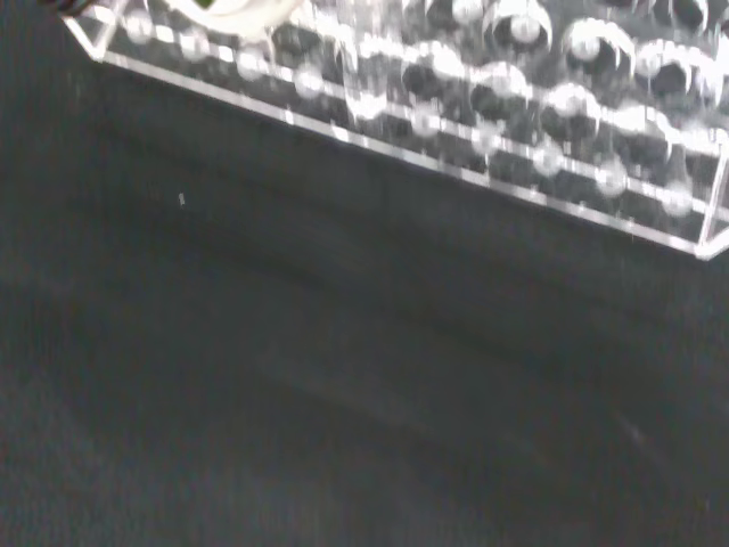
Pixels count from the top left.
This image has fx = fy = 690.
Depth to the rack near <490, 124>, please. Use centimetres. 25 cm
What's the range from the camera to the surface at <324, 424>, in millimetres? 243 mm
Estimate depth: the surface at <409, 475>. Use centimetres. 24 cm
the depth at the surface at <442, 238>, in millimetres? 259 mm
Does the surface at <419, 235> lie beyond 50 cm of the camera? no
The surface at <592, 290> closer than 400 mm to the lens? yes
